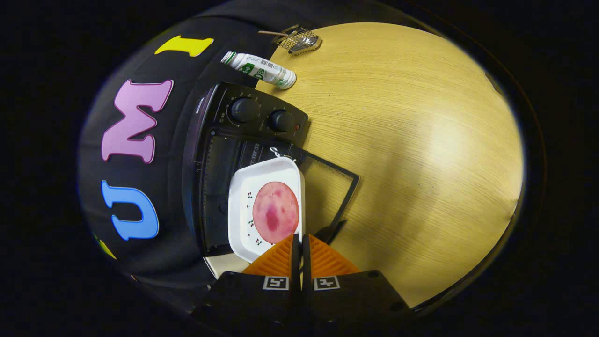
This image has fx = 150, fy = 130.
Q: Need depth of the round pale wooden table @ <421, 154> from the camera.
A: 16.7 cm
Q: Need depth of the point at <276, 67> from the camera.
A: 26.5 cm
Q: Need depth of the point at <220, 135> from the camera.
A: 17.5 cm
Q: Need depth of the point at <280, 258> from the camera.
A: 9.8 cm
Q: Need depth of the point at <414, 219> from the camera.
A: 16.9 cm
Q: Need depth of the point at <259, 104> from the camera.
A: 19.1 cm
